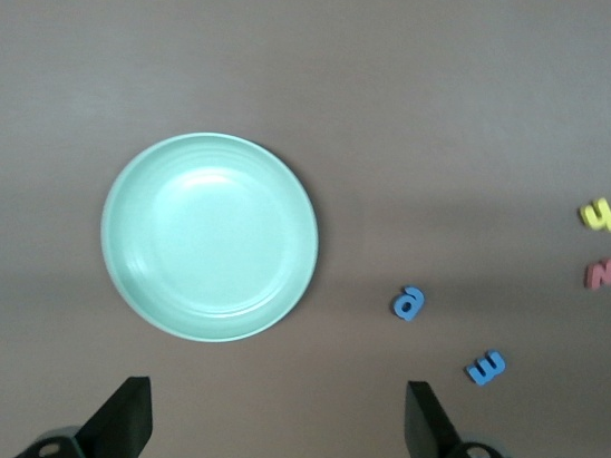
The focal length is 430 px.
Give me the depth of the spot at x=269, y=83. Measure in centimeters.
Maybe 40.5 cm.
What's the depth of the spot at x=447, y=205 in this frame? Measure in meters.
I'd say 0.428 m.
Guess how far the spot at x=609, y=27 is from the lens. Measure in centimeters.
Roughly 40.3 cm.
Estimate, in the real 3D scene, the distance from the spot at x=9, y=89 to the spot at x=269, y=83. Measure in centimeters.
24.1 cm
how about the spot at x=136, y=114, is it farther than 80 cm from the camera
no
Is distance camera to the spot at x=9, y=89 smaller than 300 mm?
no
